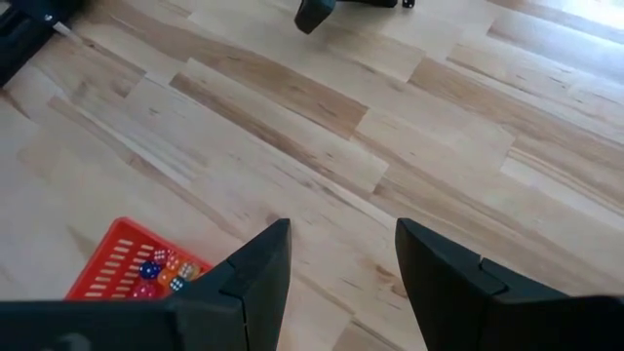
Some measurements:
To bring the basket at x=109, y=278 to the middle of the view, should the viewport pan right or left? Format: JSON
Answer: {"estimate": "left"}
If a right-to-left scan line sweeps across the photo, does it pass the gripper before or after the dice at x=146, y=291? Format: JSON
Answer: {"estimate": "before"}
